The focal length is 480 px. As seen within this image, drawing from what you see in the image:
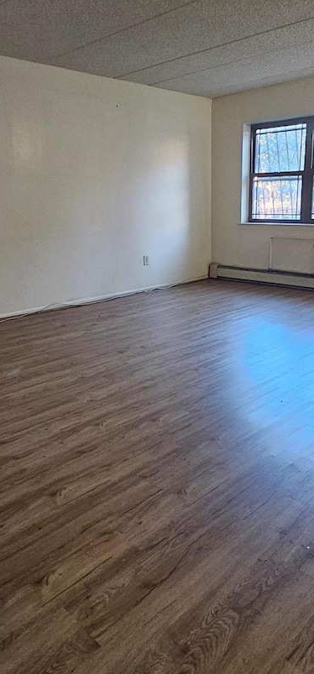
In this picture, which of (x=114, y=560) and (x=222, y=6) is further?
(x=222, y=6)

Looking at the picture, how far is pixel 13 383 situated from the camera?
10.5ft

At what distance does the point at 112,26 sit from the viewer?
147 inches

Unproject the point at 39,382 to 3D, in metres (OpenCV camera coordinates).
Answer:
(-0.77, 0.29, 3.22)

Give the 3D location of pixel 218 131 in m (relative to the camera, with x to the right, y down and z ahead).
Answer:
(0.87, -2.87, 6.52)

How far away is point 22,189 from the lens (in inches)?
191

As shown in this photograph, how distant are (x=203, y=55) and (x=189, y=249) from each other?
2661mm

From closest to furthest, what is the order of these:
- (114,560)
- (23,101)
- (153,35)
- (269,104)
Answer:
(114,560) → (153,35) → (23,101) → (269,104)

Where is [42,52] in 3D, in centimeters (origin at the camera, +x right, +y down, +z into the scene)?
(-105, -263, 438)

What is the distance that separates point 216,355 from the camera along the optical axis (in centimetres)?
362

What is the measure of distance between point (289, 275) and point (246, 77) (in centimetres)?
241

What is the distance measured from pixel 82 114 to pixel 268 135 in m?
2.50

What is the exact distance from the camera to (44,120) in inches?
191

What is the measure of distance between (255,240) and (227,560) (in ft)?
17.6

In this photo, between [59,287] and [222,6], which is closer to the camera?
[222,6]

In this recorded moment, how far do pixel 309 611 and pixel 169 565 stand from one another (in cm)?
45

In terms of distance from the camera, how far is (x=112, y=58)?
4.57 metres

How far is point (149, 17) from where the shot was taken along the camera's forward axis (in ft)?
11.6

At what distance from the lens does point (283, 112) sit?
18.8ft

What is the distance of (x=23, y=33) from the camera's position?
3.88 metres

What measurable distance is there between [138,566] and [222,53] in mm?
4546

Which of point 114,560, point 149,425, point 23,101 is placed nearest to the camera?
point 114,560
